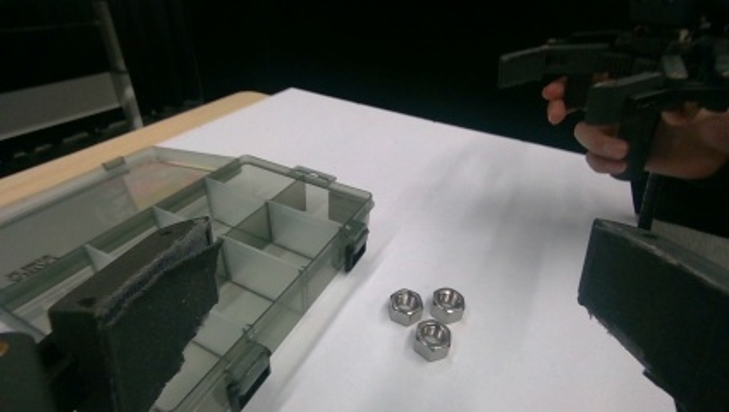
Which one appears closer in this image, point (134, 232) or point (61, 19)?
point (134, 232)

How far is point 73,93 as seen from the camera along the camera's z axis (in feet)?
5.00

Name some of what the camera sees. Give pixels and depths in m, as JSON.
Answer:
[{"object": "nuts", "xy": [432, 342], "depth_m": 0.230}]

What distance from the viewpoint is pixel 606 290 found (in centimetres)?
8.2

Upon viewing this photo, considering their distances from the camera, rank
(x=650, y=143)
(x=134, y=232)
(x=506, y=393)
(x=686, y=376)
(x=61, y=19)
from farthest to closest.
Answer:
(x=61, y=19) → (x=650, y=143) → (x=134, y=232) → (x=506, y=393) → (x=686, y=376)

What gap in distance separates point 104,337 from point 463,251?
0.938 ft

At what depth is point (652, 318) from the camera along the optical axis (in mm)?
71

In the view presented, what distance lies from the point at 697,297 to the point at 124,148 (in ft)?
1.73

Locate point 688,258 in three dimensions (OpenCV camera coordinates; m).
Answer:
(0.060, 0.010, 0.068)

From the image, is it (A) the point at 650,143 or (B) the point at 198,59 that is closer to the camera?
(A) the point at 650,143

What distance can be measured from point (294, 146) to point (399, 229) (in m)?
0.19

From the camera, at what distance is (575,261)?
0.31 meters

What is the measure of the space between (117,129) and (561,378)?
2.21 meters

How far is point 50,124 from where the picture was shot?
58.43 inches

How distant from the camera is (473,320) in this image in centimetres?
25.3

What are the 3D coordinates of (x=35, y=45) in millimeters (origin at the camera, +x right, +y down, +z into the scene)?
(-1233, -603, 1389)

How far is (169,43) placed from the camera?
182.7cm

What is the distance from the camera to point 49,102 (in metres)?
1.47
